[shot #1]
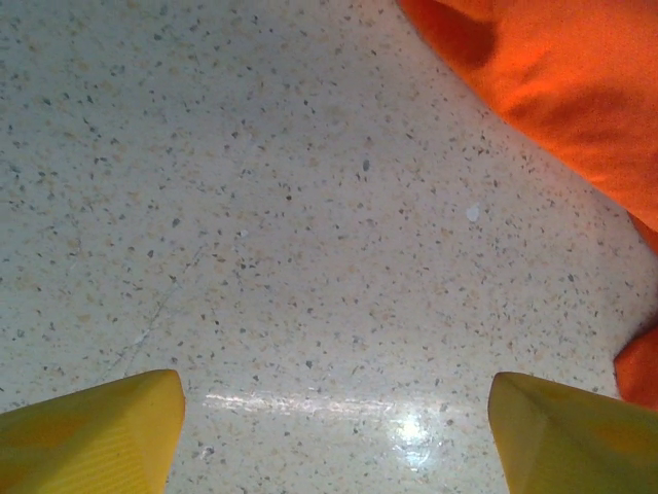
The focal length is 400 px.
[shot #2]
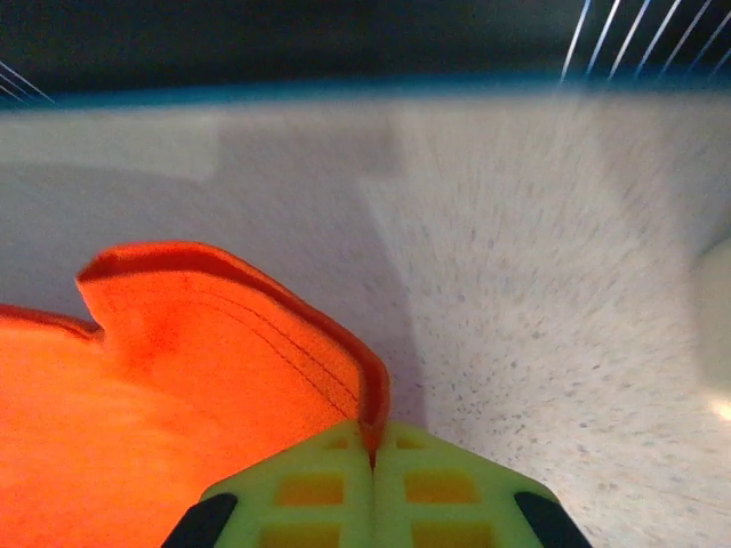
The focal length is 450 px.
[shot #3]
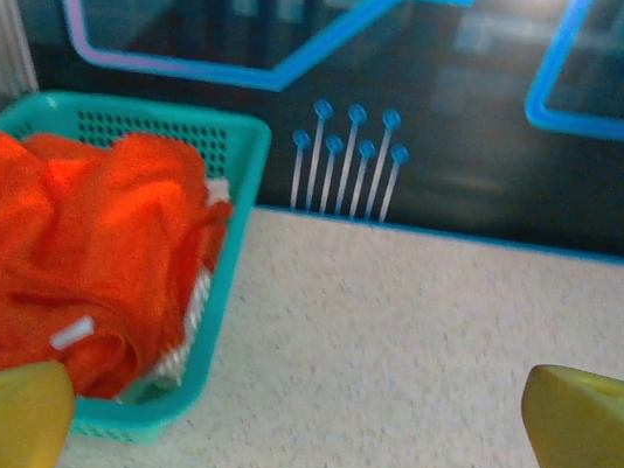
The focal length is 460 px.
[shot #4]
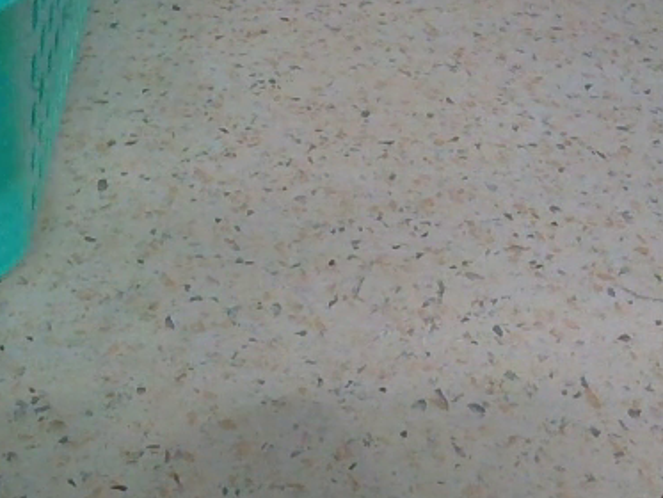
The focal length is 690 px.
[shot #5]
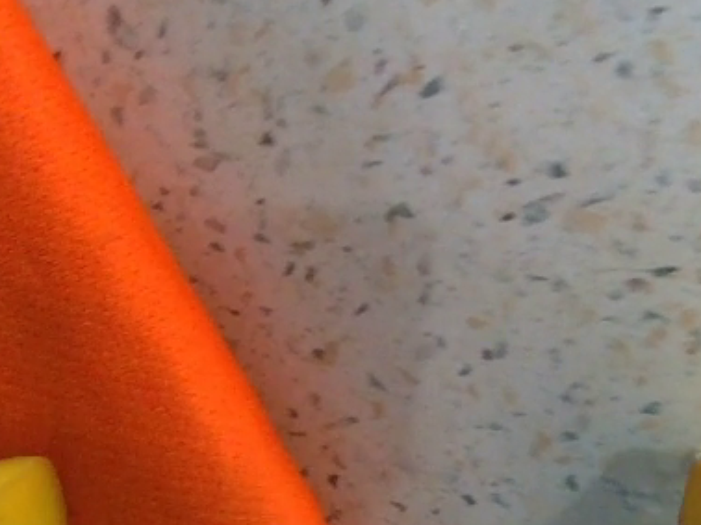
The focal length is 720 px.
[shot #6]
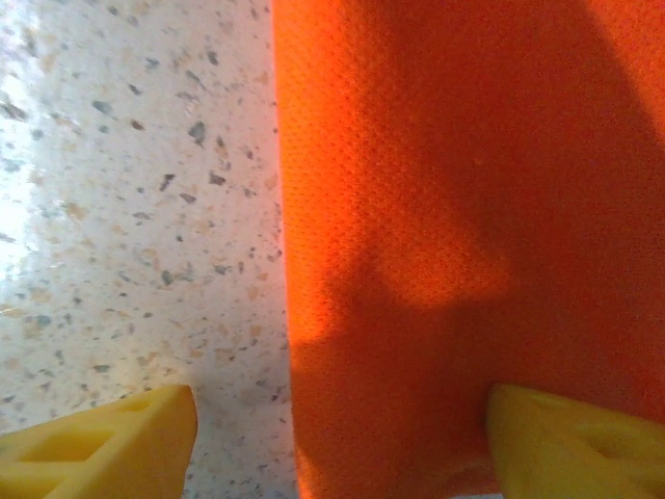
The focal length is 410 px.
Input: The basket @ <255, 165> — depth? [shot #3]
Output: The estimated depth of the basket @ <255, 165> from the camera is 41.9 cm.
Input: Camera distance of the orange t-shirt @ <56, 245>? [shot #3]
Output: The camera is separated from the orange t-shirt @ <56, 245> by 34.9 cm.
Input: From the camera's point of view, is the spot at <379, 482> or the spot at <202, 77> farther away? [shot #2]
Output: Ranking the spot at <202, 77> and the spot at <379, 482> by depth, the farther comes out as the spot at <202, 77>.
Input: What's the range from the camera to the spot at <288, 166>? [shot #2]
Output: From the lens, the spot at <288, 166> is about 38.2 cm away.
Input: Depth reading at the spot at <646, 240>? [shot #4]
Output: In camera coordinates, the spot at <646, 240> has a depth of 22.2 cm.
